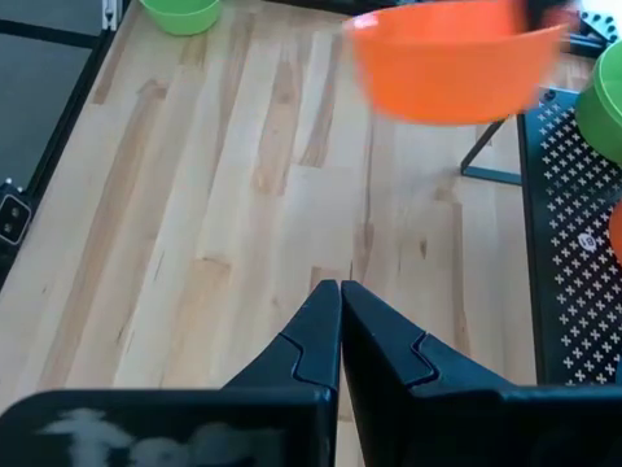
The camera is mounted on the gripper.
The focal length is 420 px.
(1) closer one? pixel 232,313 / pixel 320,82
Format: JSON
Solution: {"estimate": "pixel 232,313"}
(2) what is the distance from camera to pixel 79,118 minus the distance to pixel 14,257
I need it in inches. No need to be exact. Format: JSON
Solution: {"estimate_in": 3}
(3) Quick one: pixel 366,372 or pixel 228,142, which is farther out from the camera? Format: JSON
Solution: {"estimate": "pixel 228,142"}
